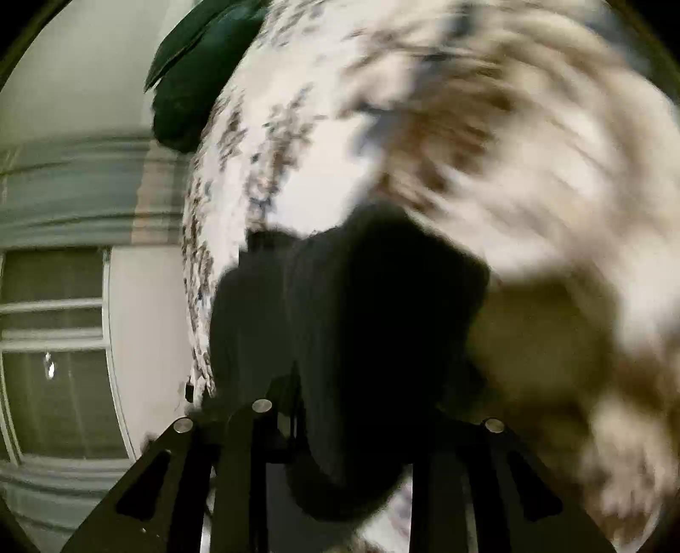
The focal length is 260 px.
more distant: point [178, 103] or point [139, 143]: Point [139, 143].
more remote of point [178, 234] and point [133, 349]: Point [178, 234].
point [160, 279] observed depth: 121.7 cm.
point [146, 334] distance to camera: 110.5 cm.
